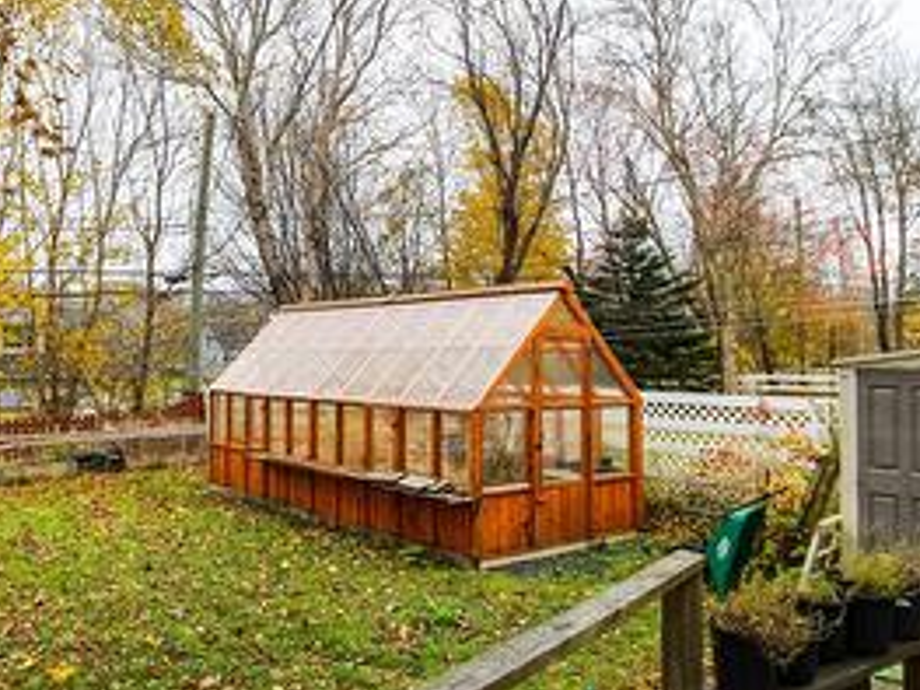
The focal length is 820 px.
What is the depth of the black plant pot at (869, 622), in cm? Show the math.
Opposite edges: (870, 595), (869, 656)
Real span ≈ 24.4 cm
Apparent span = √((870 − 869)² + (656 − 595)²) = 61 px
Distance = focal length × real span / apparent span = 820 × 24.4 / 61 = 328.0 cm
